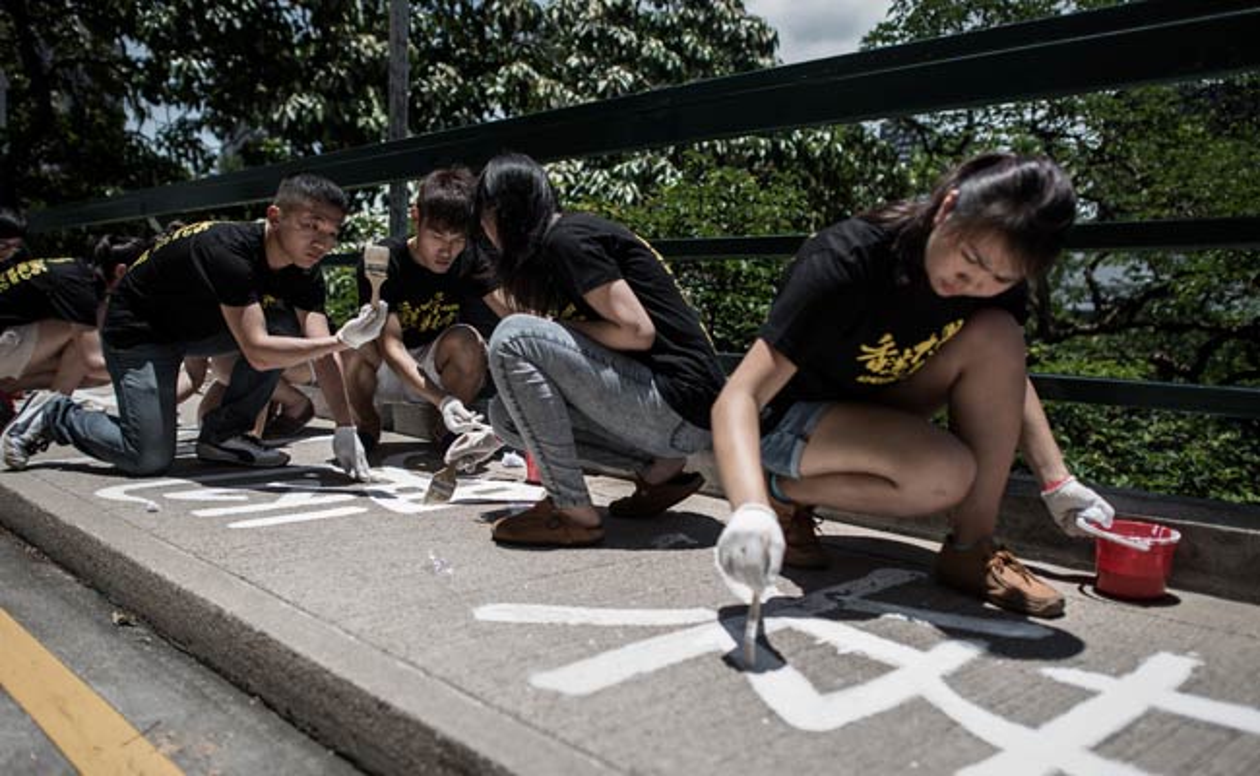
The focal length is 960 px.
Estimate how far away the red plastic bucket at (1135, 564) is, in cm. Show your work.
Edges: (1094, 547), (1177, 547)
Physical span ≈ 19.8 cm
Apparent span = 1177 - 1094 = 83 px
Distance from the camera = focal length * physical span / apparent span = 960 * 19.8 / 83 = 229.0 cm
